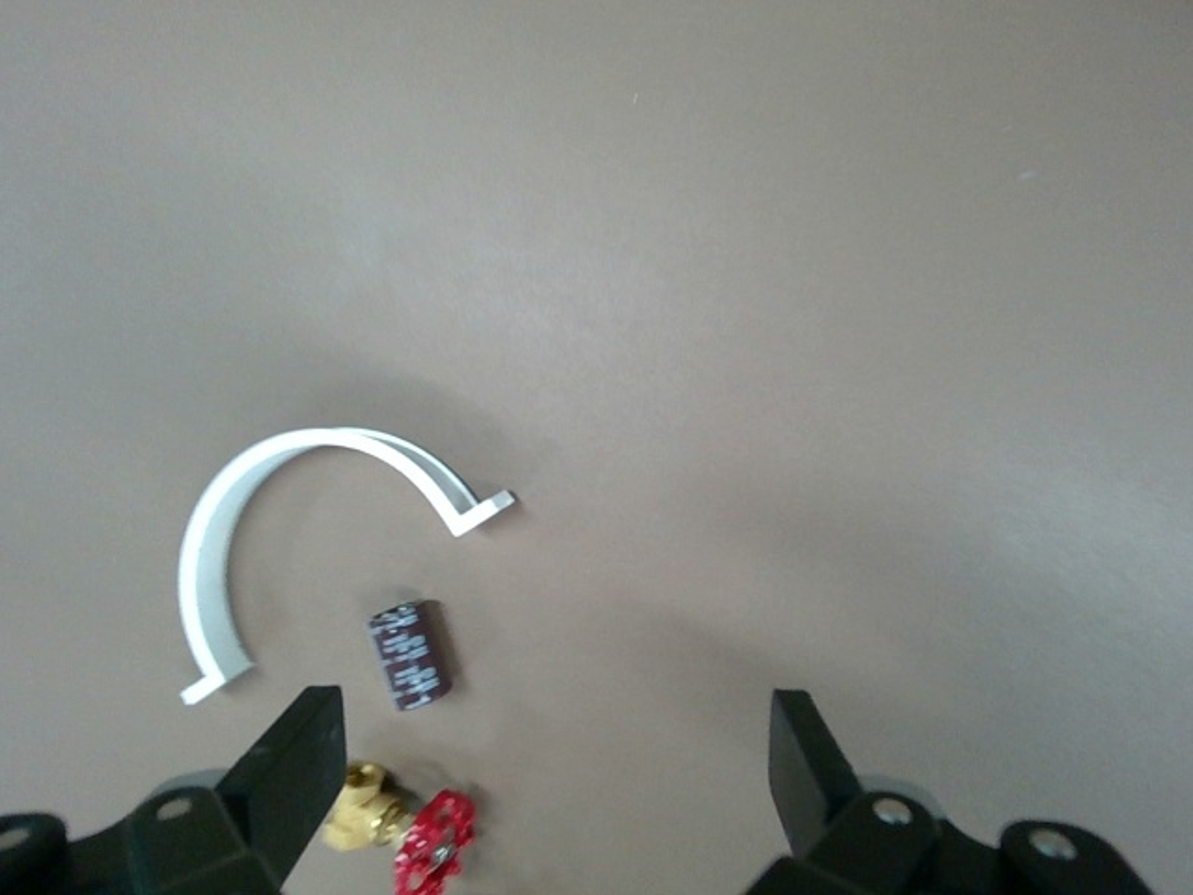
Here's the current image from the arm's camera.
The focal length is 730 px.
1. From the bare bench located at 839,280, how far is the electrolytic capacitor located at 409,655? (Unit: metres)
0.267 metres
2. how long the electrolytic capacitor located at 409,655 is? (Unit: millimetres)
49 millimetres
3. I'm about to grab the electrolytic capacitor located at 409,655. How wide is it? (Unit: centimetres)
2.9 centimetres
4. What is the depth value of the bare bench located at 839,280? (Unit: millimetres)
328 millimetres
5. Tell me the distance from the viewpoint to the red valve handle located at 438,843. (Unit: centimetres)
33.6 centimetres
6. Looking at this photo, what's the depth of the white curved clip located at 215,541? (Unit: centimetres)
37.5 centimetres
